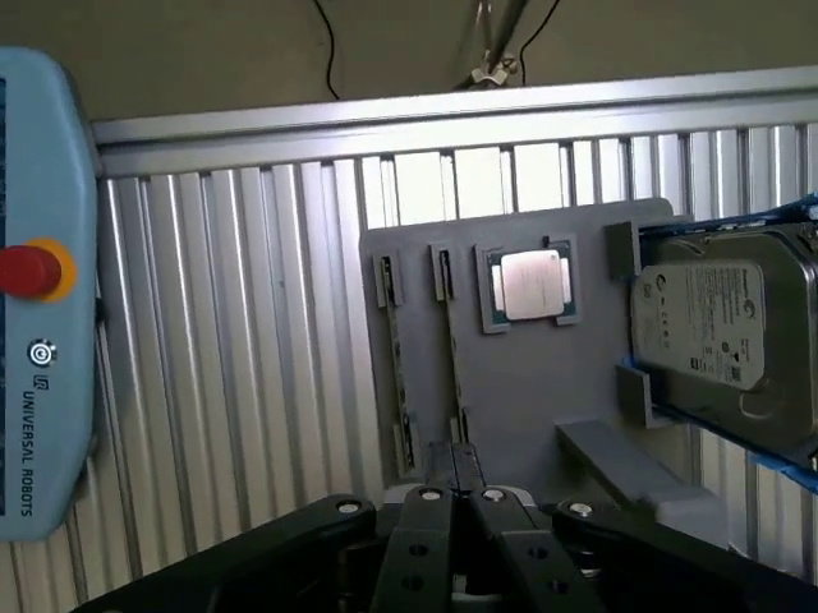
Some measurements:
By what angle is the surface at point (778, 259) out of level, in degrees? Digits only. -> 87
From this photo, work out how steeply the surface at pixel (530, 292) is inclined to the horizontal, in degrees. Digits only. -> 2
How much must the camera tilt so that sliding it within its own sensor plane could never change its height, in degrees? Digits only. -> 3
